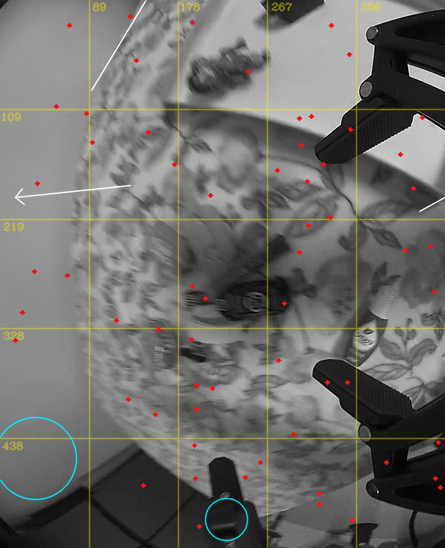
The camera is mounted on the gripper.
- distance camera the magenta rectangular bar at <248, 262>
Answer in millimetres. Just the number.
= 202
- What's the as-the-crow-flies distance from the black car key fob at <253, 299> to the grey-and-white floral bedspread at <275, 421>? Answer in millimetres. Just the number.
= 188
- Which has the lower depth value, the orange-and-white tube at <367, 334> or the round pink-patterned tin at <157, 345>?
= orange-and-white tube
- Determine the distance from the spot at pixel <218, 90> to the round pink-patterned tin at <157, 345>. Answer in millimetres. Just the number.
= 292
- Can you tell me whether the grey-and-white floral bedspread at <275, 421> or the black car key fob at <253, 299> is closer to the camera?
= black car key fob
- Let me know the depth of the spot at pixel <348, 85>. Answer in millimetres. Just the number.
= 127
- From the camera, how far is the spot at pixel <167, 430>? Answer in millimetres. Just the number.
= 435
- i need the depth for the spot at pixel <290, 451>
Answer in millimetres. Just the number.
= 264
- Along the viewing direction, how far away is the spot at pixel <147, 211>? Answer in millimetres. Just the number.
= 282
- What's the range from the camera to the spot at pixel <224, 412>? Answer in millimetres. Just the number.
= 308
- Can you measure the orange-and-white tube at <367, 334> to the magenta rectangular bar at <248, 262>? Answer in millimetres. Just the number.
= 118
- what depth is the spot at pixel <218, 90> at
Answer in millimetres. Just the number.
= 176
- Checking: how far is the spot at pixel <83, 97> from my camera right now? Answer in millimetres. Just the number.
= 299
